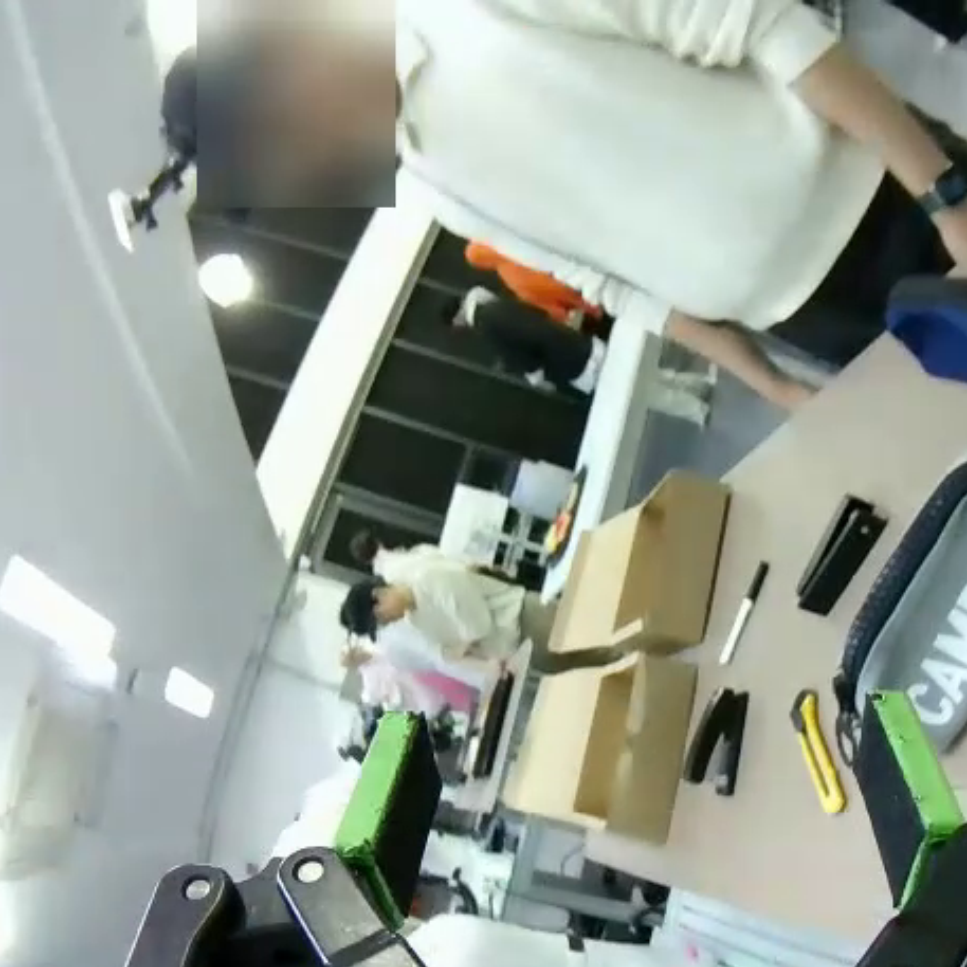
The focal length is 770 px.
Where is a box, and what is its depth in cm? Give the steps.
Pixel: (633, 544)
Opposite edges: (625, 647), (657, 488)
Size in pixels = √((657 − 625)² + (647 − 488)²) = 162 px
Physical size ≈ 24.3 cm
Depth = focal length × physical size ÷ size in pixels = 770 × 24.3 ÷ 162 = 115.5 cm
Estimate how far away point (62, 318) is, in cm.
197.5
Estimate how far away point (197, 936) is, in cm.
7.7
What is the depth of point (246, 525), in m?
4.43
